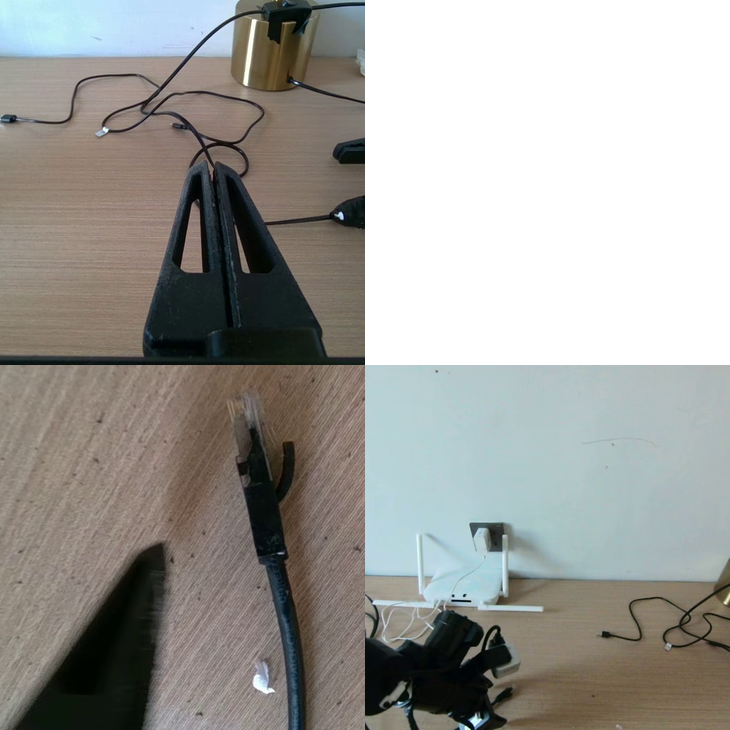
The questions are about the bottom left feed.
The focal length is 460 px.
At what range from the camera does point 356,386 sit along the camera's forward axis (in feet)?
0.386

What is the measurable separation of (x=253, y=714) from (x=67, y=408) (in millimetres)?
105

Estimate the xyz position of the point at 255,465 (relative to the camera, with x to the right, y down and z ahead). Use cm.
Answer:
(1.9, -2.1, 11.7)

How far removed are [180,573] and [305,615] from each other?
1.54 inches

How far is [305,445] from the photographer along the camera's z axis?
12.3 centimetres

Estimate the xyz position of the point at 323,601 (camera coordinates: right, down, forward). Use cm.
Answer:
(4.1, 1.6, 13.0)

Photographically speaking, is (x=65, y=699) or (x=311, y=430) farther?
(x=311, y=430)

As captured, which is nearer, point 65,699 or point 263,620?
point 65,699

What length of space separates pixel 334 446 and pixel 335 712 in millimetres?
81

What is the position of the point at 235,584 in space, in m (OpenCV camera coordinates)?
(0.015, 0.011, 0.133)

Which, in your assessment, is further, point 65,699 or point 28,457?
point 28,457

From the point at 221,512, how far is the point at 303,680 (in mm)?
55

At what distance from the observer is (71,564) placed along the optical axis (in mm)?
141

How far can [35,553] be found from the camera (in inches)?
5.60

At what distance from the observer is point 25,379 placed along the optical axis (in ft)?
0.436

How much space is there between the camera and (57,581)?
14.3cm

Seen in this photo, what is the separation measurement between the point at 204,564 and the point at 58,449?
0.051m

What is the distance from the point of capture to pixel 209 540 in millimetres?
132

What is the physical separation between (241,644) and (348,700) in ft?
0.126

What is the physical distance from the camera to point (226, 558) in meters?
0.132

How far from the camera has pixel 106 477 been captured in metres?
0.134
